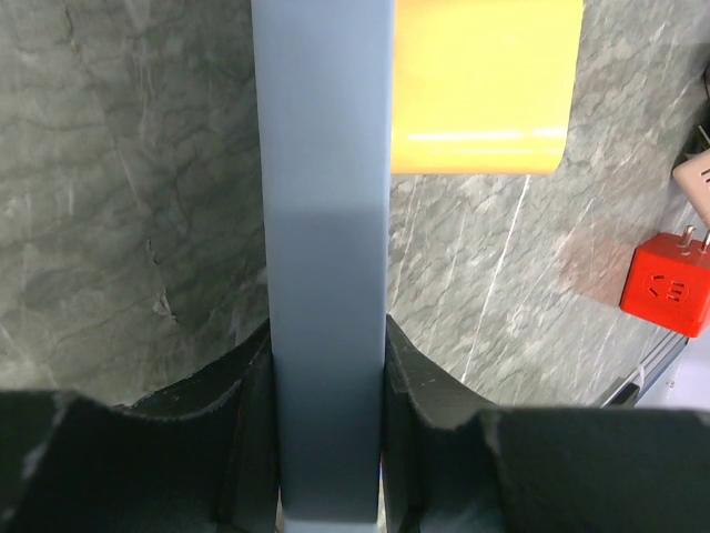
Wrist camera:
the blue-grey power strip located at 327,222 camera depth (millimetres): 90
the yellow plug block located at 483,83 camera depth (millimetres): 103
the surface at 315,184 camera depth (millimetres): 88
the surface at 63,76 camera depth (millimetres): 92
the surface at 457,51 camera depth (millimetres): 101
